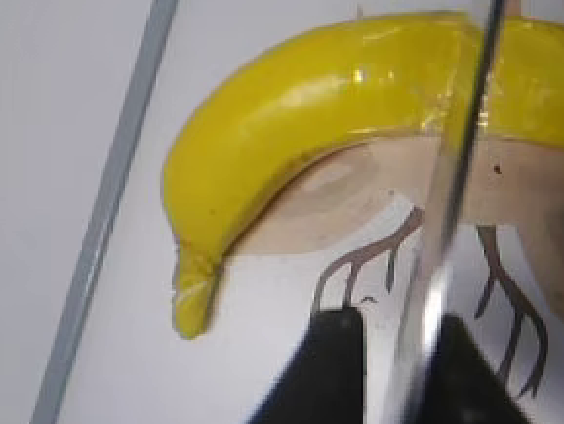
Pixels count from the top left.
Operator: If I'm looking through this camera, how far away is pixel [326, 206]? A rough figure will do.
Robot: 29 cm
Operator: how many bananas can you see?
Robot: just one
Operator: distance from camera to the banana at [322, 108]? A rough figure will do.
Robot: 25 cm
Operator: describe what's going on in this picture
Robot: a shiny yellow banana with what looks like clear tape or film on it lies on a pale surface printed with beige shapes and dark branching lines. a thin, blurry metallic piece crosses in front of it, and dark gripper parts show at the bottom. there's also a long straight strip running down the left side.
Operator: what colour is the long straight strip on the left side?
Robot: grey
